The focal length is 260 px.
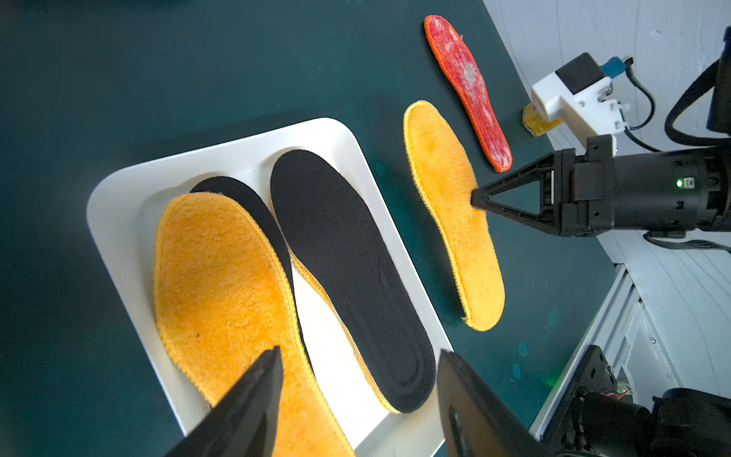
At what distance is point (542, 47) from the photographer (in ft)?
1.41

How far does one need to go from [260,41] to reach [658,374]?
790mm

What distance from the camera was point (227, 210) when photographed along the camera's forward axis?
18.2cm

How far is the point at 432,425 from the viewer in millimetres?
212

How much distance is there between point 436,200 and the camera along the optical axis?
25.1cm

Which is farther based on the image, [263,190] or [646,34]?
[646,34]

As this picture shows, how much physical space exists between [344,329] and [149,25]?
27.9cm

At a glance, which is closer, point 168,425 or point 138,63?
point 168,425

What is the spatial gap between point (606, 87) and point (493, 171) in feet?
0.54

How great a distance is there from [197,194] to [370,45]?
0.26 metres

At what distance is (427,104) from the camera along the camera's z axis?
0.850 ft

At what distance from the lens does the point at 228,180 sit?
0.19 metres

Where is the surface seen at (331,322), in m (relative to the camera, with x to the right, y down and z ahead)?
(-0.027, 0.080, 0.219)

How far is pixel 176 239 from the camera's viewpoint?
0.546 feet

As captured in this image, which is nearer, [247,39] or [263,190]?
[263,190]

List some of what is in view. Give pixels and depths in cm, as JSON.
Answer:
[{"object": "storage box", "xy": [118, 221], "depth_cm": 15.7}, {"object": "orange-yellow insole", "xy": [221, 284], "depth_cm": 17.1}, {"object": "black insole", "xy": [339, 258], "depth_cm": 21.6}]

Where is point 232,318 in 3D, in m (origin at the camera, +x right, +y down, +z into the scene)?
(-0.086, 0.059, 0.169)

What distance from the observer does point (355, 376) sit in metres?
0.22
